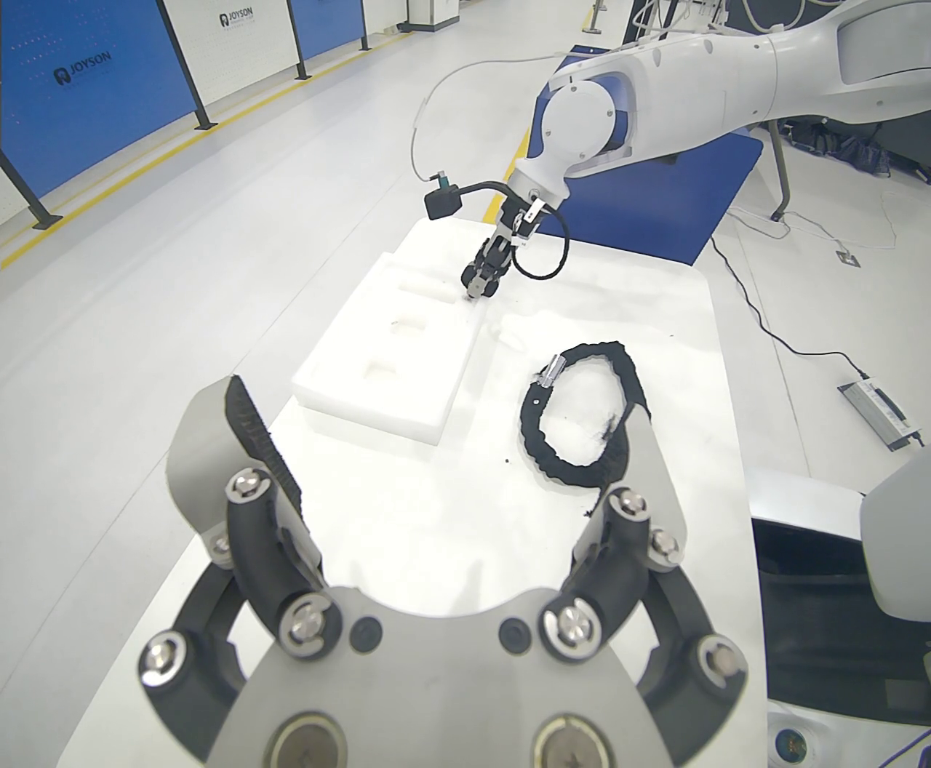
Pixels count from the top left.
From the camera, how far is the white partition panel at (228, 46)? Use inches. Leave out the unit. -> 103.0
